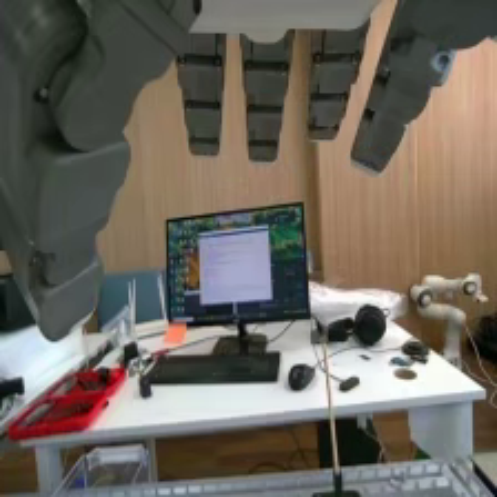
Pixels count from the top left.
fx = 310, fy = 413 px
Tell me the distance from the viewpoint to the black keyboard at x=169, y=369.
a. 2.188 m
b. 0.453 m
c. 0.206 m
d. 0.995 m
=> d.
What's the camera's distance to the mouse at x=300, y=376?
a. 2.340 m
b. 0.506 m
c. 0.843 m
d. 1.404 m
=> c.
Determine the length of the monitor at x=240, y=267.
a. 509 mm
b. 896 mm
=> a.
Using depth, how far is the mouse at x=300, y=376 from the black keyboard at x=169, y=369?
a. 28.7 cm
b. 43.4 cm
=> b.
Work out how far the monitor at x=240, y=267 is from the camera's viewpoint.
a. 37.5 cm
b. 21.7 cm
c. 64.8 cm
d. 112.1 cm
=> d.
